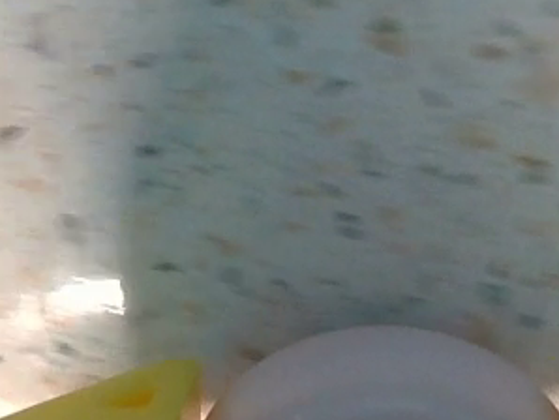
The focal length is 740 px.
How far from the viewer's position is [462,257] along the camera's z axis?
0.09 metres

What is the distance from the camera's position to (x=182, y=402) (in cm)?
8.6

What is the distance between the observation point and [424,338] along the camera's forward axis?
0.08 metres

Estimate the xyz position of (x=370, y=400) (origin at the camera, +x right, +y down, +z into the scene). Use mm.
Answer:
(10, 19, 78)

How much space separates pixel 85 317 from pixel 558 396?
0.07m

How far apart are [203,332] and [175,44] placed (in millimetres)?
39

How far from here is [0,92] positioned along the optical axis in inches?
3.64

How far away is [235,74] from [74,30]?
19 mm

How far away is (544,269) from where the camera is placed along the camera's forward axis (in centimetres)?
9.3

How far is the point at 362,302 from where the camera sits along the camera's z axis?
9.8 cm

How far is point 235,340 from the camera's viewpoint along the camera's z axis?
0.10 meters

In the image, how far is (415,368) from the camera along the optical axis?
3.12 inches

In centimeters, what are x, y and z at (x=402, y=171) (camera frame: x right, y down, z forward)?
(1.5, -0.5, 9.0)

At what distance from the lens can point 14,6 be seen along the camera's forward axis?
0.289 ft

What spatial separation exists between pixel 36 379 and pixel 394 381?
0.05 meters

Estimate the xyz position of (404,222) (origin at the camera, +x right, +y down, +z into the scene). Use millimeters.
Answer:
(16, 1, 93)

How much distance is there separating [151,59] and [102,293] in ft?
0.11
